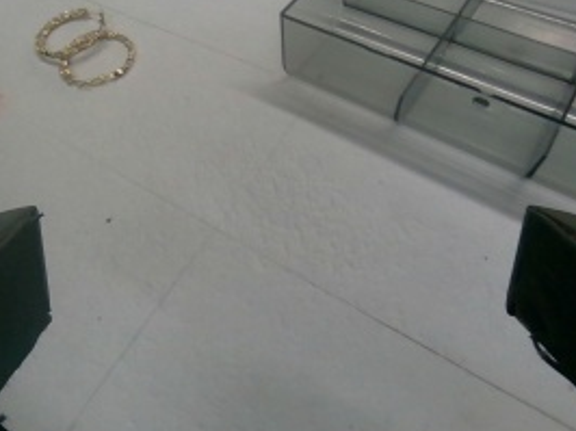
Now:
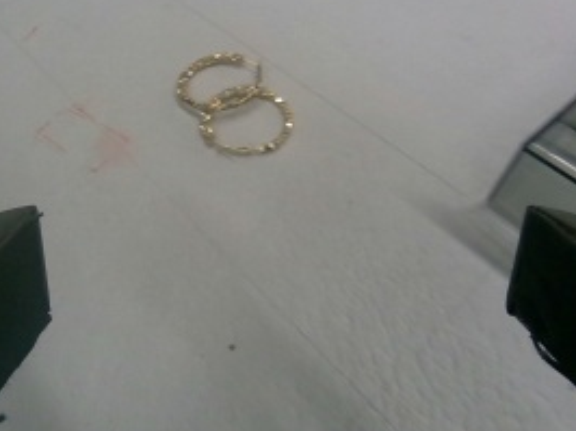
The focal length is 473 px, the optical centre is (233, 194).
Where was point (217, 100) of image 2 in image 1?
[71, 47]
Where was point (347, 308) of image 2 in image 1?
[192, 171]
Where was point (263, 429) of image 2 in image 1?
[139, 267]
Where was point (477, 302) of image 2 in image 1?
[287, 142]
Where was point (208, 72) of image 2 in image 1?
[61, 28]
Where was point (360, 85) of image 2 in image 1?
[187, 11]
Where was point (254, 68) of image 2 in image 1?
[98, 16]
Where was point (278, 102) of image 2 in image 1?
[121, 38]
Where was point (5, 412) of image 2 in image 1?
out of view
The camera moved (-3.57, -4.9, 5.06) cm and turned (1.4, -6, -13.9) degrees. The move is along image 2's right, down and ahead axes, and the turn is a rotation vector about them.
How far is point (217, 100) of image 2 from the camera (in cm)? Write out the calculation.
In image 1: (71, 47)
Lens distortion: small
Corrected for the turn = (71, 47) rotated by (-1.4, 6, 13.9) degrees = (162, 36)
Disparity in y = 36 − 100 = -64 px
Pixels from centre = 36 − 194 = -158 px
Depth = (focal length × move down − pixels from centre × move ahead) / disparity = (473 × (-4.9) − (-158) × 5.06) / (-64) = (-2317.7 − (-799.48)) / (-64) = -1518.22 / (-64) = 23.7 cm
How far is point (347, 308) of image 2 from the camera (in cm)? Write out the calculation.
In image 1: (192, 171)
Lens distortion: small
Corrected for the turn = (192, 171) rotated by (-1.4, 6, 13.9) degrees = (246, 179)
Disparity in y = 179 − 308 = -129 px
Pixels from centre = 179 − 194 = -15 px
Depth = (focal length × move down − pixels from centre × move ahead) / disparity = (473 × (-4.9) − (-15) × 5.06) / (-129) = (-2317.7 − (-75.9)) / (-129) = -2241.8 / (-129) = 17.4 cm
